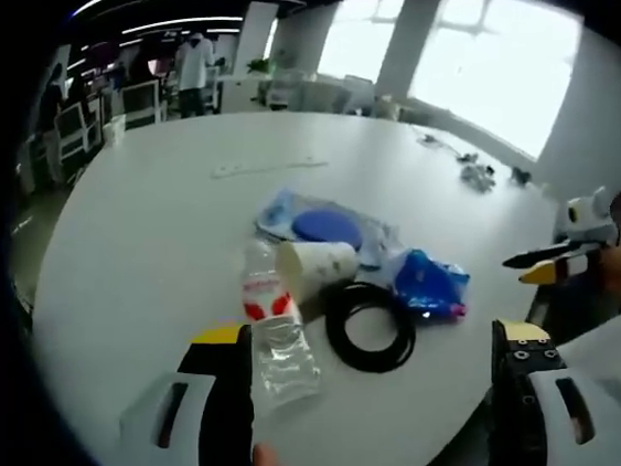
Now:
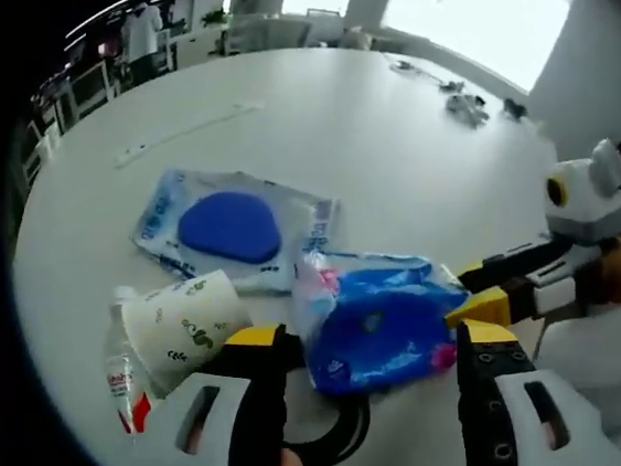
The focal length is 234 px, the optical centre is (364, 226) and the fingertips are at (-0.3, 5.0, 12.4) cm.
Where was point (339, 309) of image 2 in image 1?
[408, 263]
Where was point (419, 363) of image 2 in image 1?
[445, 307]
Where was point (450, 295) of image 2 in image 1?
[461, 275]
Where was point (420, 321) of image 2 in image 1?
[445, 287]
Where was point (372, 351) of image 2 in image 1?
[420, 293]
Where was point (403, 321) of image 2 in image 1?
[436, 283]
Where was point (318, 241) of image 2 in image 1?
[387, 243]
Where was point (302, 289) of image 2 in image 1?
[388, 258]
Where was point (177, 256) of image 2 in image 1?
[294, 239]
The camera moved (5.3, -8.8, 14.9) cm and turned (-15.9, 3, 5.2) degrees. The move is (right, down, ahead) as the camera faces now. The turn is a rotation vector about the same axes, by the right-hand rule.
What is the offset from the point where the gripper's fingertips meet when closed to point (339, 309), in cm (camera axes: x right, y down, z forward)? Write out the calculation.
Match in image 1: (408, 263)
Lens distortion: small
Without the rotation = (408, 263) rotated by (15.9, -3, -5.2) degrees = (395, 194)
Shift in y = 194 - 309 = -115 px
Pixels from centre = 194 - 226 = -32 px
Depth = (focal length * move down - pixels from centre * move ahead) / shift = (234 * (-8.8) - (-32) * 14.9) / (-115) = (-2059.2 - (-476.8)) / (-115) = -1582.4 / (-115) = 13.8 cm
Right of the camera ≈ -1.6 cm
Down from the camera ≈ 5.1 cm
Offset = (right, down, depth) - fingertips = (-1.6, 5.1, 13.8) - (-0.3, 5.0, 12.4) = (-1.3, 0.1, 1.4) cm
Is that point where the fingertips would close? maybe
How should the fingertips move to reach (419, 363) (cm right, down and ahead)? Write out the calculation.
Match in image 1: (445, 307)
Lens distortion: too large to triangulate
Estimated depth ≈ 15.0 cm
Right of the camera ≈ 4.1 cm
Down from the camera ≈ 10.3 cm
Offset = (right, down, depth) - fingertips = (4.1, 10.3, 15.0) - (-0.3, 5.0, 12.4) = (4.4, 5.3, 2.6) cm
Is that point where the fingertips would close? no
